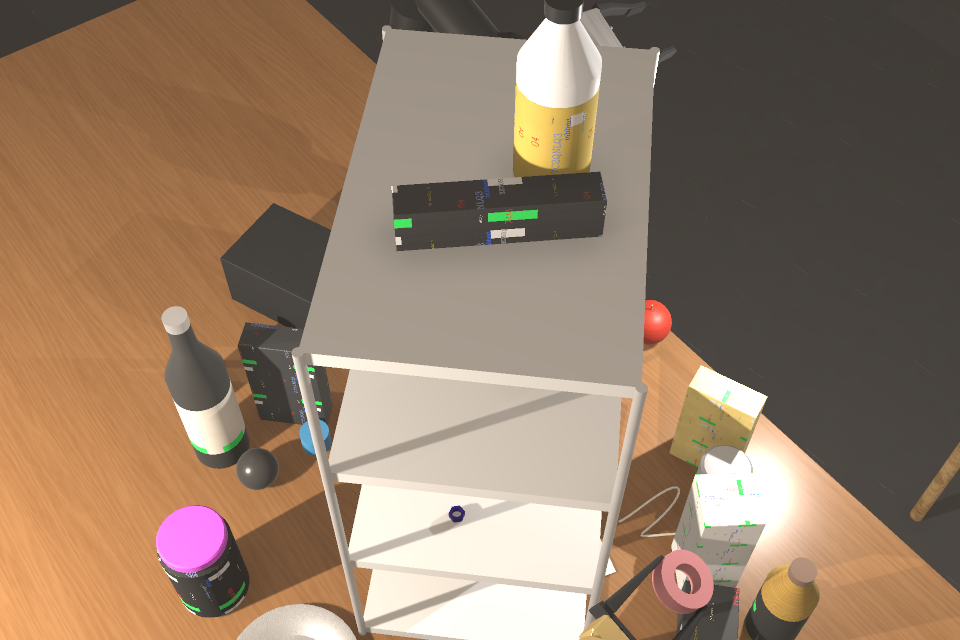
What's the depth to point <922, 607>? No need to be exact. It's 1.4 m away.
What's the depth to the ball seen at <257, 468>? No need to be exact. It's 1.4 m away.
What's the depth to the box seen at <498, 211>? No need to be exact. It's 0.9 m away.
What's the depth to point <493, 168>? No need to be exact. It's 1.0 m away.
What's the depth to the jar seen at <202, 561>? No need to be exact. It's 1.3 m away.
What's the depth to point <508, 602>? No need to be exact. It's 1.4 m away.
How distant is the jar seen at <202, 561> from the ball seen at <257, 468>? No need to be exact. Roughly 0.2 m in a straight line.
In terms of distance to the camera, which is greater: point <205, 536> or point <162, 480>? Farther: point <162, 480>
